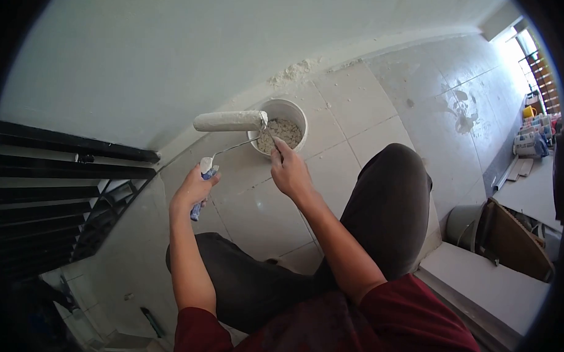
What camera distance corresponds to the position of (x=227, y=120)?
490 millimetres

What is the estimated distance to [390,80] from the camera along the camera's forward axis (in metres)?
0.75

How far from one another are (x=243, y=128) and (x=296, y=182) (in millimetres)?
232

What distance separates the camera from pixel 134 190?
25.77 inches

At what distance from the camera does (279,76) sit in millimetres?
695

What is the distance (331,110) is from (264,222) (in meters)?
0.53

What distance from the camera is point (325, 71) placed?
718mm

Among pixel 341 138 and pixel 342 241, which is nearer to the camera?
pixel 342 241

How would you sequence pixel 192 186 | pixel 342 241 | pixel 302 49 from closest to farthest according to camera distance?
pixel 342 241, pixel 192 186, pixel 302 49

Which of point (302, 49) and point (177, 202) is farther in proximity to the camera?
point (302, 49)

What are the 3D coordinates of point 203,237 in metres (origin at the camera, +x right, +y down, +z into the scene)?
(-0.200, 0.157, 0.438)

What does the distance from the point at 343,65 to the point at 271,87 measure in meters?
0.36

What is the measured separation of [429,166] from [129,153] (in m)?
1.30

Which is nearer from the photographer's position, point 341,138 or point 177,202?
point 177,202

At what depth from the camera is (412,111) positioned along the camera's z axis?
0.74 m

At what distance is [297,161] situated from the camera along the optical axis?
0.38 meters

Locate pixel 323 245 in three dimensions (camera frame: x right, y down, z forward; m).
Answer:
(0.080, 0.134, 0.343)

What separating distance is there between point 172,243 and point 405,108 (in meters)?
1.04

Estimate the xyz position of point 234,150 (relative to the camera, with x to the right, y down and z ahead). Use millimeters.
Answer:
(-182, -100, 716)

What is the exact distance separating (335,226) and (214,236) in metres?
0.30

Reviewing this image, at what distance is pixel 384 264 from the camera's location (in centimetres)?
30.1

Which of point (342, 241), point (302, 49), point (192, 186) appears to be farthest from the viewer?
point (302, 49)

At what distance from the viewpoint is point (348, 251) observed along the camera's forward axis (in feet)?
0.99
